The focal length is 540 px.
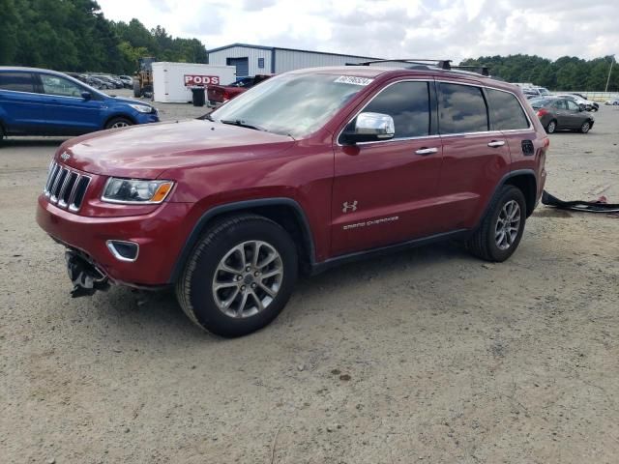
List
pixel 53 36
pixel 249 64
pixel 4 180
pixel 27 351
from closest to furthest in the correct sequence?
pixel 27 351
pixel 4 180
pixel 249 64
pixel 53 36

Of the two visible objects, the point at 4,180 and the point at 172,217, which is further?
the point at 4,180

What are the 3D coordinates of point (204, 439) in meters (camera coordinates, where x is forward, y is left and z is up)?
(2.60, 0.51, -1.00)

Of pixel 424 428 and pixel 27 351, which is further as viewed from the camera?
pixel 27 351

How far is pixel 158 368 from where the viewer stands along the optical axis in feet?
10.4

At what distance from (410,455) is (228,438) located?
0.88 metres

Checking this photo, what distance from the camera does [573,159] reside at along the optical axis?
1348 cm

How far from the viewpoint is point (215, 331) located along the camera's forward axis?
3.42 metres

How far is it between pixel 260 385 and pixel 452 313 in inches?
68.6

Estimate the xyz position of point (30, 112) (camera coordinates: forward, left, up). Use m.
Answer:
(10.88, 5.66, 2.42)

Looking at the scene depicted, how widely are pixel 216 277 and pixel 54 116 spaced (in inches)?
371

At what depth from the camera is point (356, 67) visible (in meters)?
4.67

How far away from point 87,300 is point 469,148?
3.37 meters

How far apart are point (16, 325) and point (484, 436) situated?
9.84 ft

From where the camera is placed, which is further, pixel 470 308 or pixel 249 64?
pixel 249 64

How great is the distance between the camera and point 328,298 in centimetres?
429

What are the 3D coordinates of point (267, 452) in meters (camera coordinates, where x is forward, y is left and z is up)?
(2.53, 0.20, -1.04)

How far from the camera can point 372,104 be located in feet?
13.2

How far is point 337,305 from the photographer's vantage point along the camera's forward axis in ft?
13.6

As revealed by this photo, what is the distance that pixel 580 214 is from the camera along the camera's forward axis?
7617 mm

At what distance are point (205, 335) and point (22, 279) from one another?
5.94 feet

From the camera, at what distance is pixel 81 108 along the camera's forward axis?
11227 millimetres

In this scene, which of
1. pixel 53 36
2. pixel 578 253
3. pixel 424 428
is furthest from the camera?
pixel 53 36
